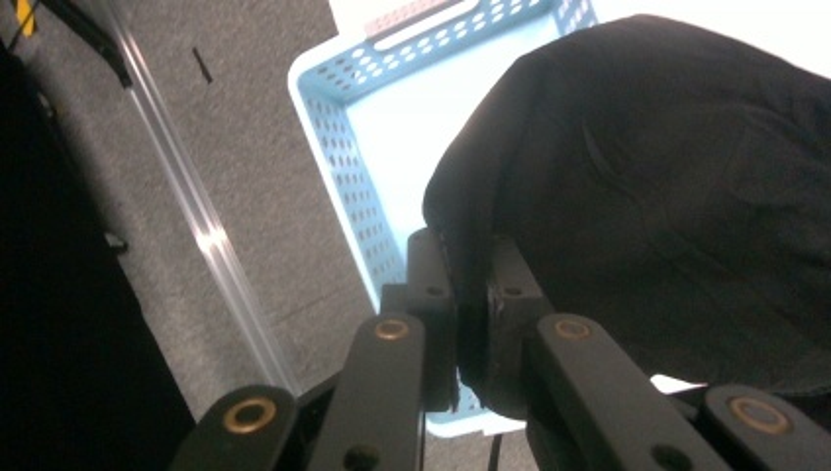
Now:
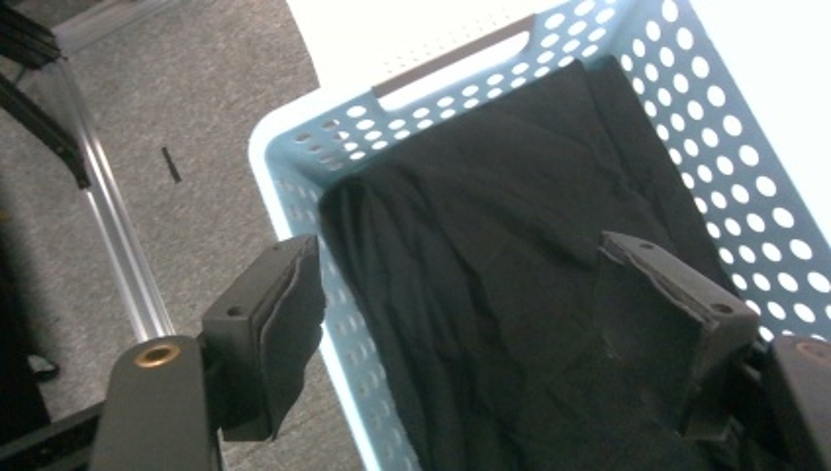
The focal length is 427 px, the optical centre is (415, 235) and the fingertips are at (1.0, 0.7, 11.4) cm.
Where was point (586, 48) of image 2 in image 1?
[529, 1]
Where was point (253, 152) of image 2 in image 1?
[289, 81]
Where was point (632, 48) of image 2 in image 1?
[562, 2]
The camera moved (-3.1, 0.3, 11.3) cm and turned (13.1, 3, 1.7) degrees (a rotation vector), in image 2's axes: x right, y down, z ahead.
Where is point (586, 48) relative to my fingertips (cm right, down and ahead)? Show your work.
Match in image 1: (529, 1)
Lens distortion: small
Without the rotation = (529, 1) rotated by (-13.1, -3, -1.7) degrees = (491, 115)
Shift in x = 491 − 586 = -95 px
Pixels from centre = 491 − 415 = 76 px
Depth = (focal length × move right − pixels from centre × move ahead) / shift = (427 × (-3.1) − 76 × 11.3) / (-95) = (-1323.7 − 858.8) / (-95) = -2182.5 / (-95) = 23.0 cm
Right of the camera ≈ 9.3 cm
Down from the camera ≈ -10.2 cm
Offset = (right, down, depth) − fingertips = (9.3, -10.2, 23.0) − (1.0, 0.7, 11.4) = (8.3, -10.9, 11.6) cm
Would closing now pinch that exact spot? no
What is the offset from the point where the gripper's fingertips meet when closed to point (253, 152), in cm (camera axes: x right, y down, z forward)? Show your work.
Match in image 1: (289, 81)
Lens distortion: small
Without the rotation = (289, 81) rotated by (-13.1, -3, -1.7) degrees = (269, 187)
Shift in y = 187 − 152 = 35 px
Pixels from centre = 187 − 235 = -48 px
Depth = (focal length × move down − pixels from centre × move ahead) / shift = (427 × 0.3 − (-48) × 11.3) / 35 = (128.1 − (-542.4)) / 35 = 670.5 / 35 = 19.2 cm
Right of the camera = (x − centre x) × depth / focal length = (253 − 415) × 19.2 / 427 = -7.3 cm
Down from the camera = (y − centre y) × depth / focal length = (152 − 235) × 19.2 / 427 = -3.7 cm
Offset = (right, down, depth) − fingertips = (-7.3, -3.7, 19.2) − (1.0, 0.7, 11.4) = (-8.3, -4.4, 7.8) cm
Would closing now pinch that exact spot? no
